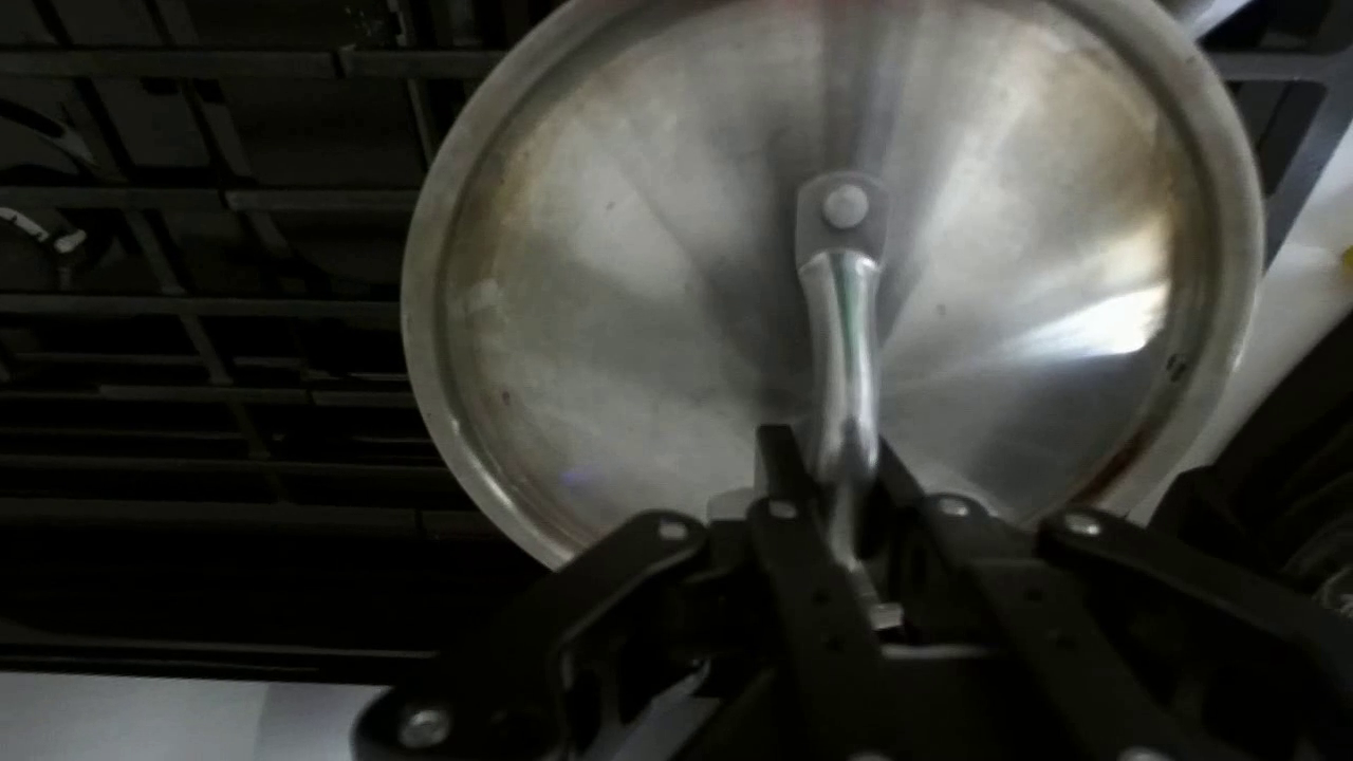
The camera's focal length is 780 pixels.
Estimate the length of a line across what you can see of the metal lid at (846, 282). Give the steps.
Actual span ≈ 18.5 cm
Opposite edges: (404, 282), (1256, 282)
Span in the image = 1256 - 404 = 852 px
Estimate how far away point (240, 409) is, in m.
0.381
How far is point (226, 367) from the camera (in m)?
0.364
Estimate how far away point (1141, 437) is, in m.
0.188
